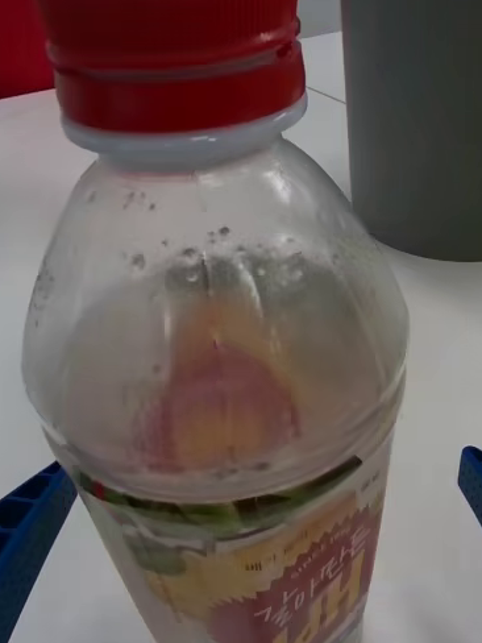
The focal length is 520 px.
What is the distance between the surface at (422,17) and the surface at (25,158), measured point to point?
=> 0.449 m
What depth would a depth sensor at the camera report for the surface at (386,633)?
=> 0.182 m
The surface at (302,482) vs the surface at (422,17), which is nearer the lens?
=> The surface at (302,482)
